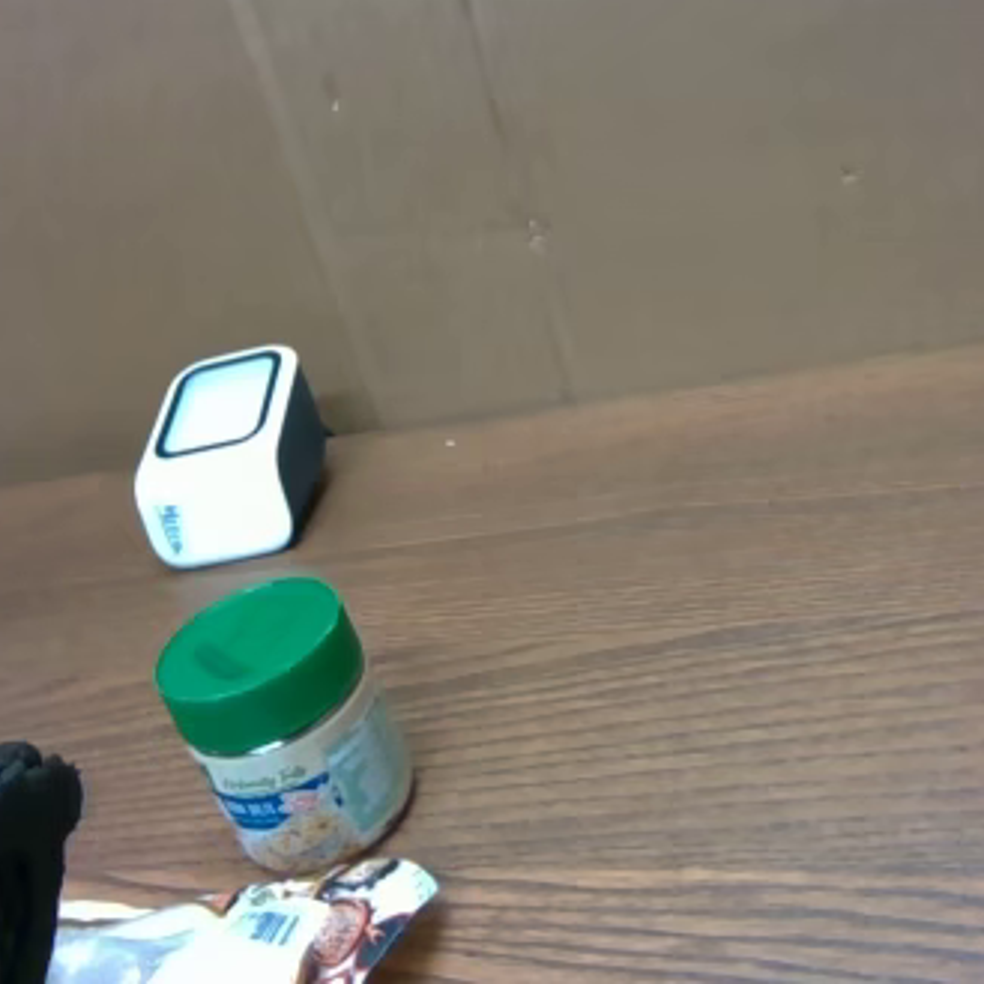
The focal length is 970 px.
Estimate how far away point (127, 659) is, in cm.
50.0
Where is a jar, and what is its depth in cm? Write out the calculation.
Location: (267, 686)
Edge pixels: (204, 768), (376, 683)
Size in pixels = sqrt((376 - 204)^2 + (768 - 683)^2) = 192 px
Real size: about 6.1 cm
Depth = focal length * real size / size in pixels = 970 * 6.1 / 192 = 30.8 cm
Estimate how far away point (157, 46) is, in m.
0.605
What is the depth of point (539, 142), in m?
0.585
